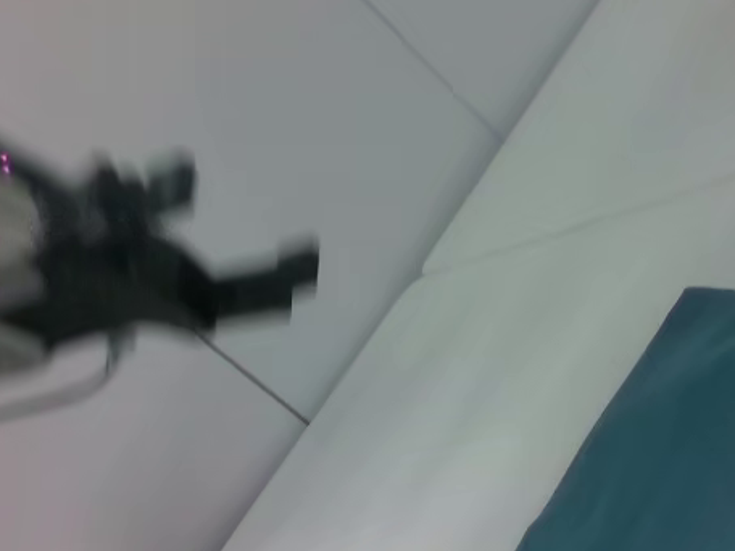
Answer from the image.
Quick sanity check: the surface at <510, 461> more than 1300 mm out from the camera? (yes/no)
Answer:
No
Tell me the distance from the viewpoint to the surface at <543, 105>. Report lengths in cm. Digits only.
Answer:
107.6
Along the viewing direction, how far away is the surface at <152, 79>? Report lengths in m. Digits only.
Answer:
0.960
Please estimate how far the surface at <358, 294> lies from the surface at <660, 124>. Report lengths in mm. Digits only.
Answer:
380
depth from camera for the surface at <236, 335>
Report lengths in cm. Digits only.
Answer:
96.2
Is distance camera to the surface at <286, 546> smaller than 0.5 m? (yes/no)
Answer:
No
